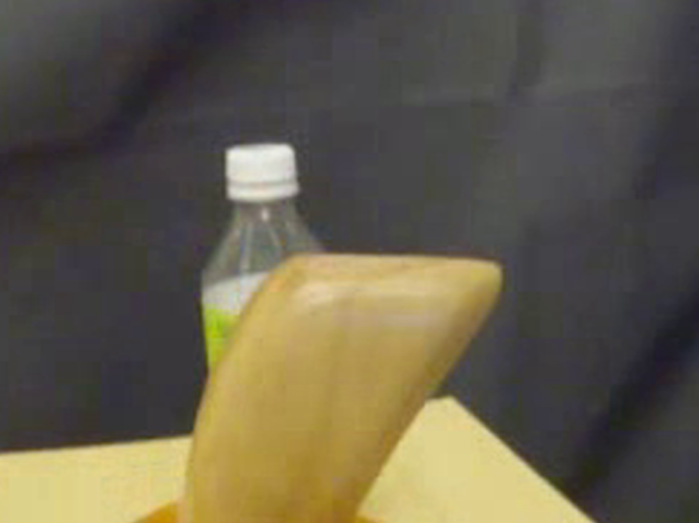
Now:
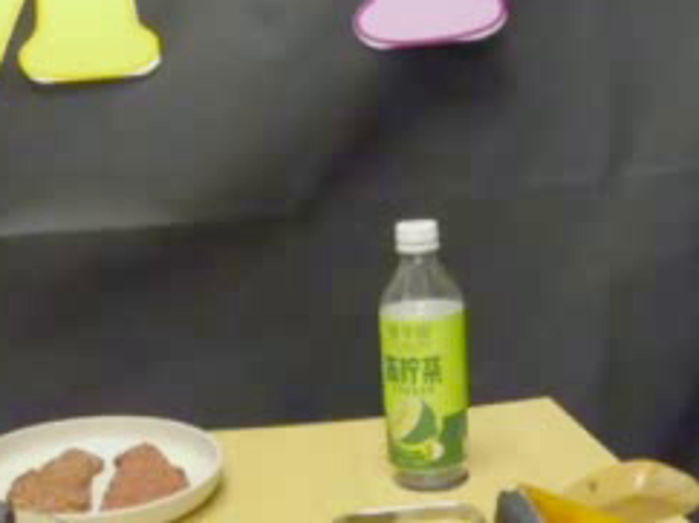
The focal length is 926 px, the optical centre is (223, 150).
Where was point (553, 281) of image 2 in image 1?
[444, 230]
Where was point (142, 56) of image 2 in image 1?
out of view
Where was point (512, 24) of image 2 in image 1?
out of view
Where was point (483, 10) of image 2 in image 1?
out of view
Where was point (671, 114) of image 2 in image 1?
[593, 16]
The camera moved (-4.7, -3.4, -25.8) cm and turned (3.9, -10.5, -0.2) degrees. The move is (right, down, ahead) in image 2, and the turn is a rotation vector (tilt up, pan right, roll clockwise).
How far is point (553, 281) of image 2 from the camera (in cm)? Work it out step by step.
Same point in image 1: (444, 230)
Lens distortion: too large to triangulate
Depth ≈ 93.5 cm
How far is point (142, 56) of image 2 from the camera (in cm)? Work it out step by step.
Same point in image 1: out of view, so can't triangulate
Depth ≈ 96.5 cm
